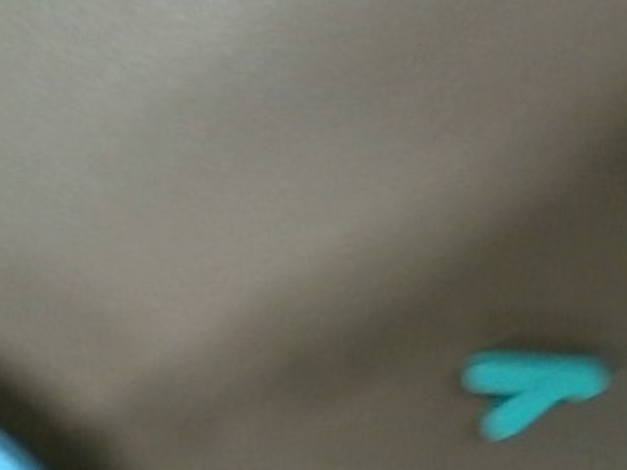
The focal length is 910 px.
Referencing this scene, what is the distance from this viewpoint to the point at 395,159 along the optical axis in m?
0.225

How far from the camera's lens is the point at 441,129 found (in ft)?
0.728

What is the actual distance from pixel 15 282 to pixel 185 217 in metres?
0.050

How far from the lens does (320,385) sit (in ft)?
0.802

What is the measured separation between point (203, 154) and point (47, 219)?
0.045 metres

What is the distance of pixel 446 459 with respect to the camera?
0.248 meters

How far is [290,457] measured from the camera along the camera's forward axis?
252mm

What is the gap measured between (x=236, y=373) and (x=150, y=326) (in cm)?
2.6

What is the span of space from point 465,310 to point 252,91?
0.078 meters

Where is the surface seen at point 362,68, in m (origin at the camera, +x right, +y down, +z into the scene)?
(0.012, -0.040, 0.219)

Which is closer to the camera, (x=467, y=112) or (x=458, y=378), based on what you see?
(x=467, y=112)

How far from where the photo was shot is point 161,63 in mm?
224

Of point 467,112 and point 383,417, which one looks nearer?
point 467,112

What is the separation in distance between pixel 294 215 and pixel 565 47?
0.255 ft

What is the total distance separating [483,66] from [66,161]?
0.349ft

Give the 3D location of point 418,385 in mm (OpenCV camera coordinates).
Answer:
(28, 41, 242)

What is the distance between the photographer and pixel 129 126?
0.751ft

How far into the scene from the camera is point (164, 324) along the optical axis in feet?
0.798

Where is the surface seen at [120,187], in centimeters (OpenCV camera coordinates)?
(-4.9, -1.2, 23.4)

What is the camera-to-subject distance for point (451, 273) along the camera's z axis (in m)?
0.232
